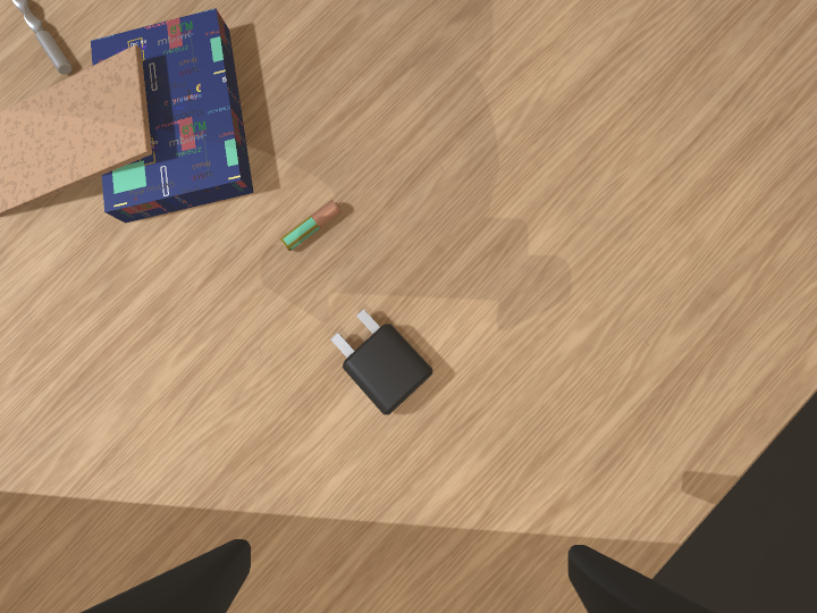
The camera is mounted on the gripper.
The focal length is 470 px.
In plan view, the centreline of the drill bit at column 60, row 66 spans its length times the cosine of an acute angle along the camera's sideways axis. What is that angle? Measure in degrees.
54
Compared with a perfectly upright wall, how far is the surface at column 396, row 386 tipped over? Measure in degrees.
90
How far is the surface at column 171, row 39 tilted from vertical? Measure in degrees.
90
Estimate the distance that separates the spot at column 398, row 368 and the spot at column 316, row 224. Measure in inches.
4
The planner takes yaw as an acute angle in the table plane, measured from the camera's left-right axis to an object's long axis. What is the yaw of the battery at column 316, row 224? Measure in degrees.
38
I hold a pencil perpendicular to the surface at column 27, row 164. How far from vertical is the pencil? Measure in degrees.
12
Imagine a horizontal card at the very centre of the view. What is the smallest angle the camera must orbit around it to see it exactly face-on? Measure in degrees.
11
